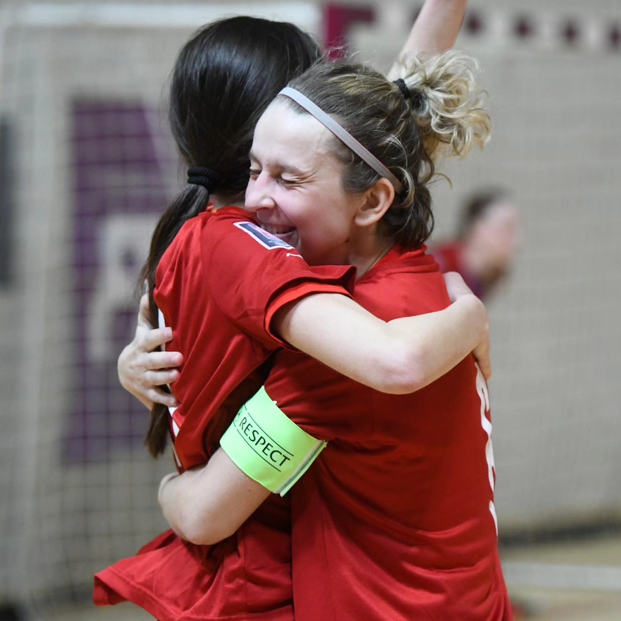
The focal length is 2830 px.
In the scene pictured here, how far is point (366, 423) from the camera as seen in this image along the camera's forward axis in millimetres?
3017

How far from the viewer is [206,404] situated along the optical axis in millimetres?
3170

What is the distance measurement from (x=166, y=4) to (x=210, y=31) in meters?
7.34

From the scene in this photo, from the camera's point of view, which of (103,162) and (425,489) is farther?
(103,162)

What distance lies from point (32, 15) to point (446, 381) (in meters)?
6.39

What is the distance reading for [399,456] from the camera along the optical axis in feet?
9.99

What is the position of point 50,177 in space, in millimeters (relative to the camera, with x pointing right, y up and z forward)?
(-905, 463, 9853)

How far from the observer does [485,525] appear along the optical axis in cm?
323

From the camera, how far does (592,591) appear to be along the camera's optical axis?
36.4 feet

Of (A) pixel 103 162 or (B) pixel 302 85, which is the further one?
(A) pixel 103 162

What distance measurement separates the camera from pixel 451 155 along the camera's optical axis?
335 centimetres

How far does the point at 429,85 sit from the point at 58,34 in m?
6.85

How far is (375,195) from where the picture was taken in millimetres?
3170

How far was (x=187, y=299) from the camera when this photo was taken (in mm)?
3154

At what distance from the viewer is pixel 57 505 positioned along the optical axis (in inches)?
386

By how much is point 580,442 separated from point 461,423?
9851 millimetres

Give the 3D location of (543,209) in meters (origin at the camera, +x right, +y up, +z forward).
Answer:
(1.05, 0.46, 12.75)

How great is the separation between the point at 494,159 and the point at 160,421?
8.95m

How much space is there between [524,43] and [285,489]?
293 inches

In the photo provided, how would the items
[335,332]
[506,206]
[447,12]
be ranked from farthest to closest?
[506,206] → [447,12] → [335,332]

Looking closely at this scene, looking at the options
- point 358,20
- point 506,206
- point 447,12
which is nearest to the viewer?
point 447,12

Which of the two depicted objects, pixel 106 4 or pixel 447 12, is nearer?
pixel 447 12

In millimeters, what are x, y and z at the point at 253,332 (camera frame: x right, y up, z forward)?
(-60, -23, 2993)
